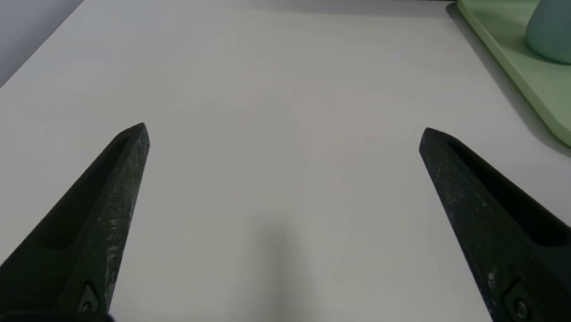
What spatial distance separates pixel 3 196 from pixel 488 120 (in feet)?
1.11

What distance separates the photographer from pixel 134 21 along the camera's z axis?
0.36 m

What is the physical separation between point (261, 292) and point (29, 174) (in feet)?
0.54

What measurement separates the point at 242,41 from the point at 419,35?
18.0 centimetres

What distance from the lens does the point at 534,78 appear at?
0.33 meters

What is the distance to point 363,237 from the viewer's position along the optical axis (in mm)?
207

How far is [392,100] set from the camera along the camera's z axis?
298mm

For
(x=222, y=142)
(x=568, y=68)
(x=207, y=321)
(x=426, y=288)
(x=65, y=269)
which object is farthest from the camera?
(x=568, y=68)

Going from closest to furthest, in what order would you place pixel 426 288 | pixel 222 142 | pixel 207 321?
pixel 207 321
pixel 426 288
pixel 222 142

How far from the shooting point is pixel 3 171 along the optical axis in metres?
0.22

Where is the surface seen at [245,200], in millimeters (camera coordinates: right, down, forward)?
(-24, 23, 219)

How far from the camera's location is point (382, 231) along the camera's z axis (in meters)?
0.21

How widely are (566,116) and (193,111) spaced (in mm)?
284

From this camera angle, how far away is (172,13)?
1.254 ft

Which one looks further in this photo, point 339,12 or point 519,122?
point 339,12

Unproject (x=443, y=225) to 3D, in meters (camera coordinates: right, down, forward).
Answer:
(0.090, 0.037, 0.218)

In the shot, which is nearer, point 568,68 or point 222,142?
point 222,142

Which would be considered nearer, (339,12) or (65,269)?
(65,269)

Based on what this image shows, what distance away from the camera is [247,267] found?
189 millimetres

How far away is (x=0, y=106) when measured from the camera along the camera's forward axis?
260mm

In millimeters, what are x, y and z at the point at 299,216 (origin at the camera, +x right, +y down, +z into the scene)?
(8, 32, 214)

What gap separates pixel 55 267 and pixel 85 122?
0.724ft

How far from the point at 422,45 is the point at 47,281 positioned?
14.73 inches
